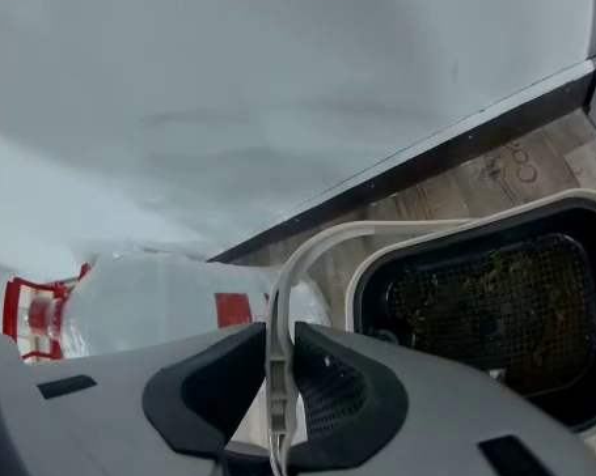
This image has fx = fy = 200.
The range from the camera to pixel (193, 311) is 0.228 m.
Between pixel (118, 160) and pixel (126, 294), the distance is 0.182 m.
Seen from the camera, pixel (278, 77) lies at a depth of 0.147 m.
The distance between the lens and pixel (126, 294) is 0.189 m.
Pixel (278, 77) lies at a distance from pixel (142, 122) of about 0.154 m.
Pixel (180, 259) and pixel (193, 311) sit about 0.089 m from each other.
